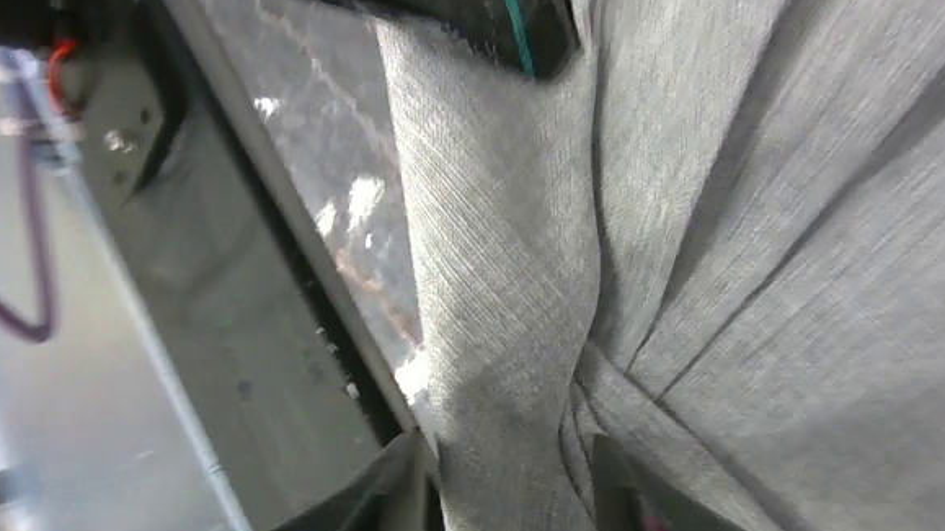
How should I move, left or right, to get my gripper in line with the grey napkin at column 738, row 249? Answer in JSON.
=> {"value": "right"}
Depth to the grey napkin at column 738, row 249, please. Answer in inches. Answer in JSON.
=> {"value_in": 5.4}
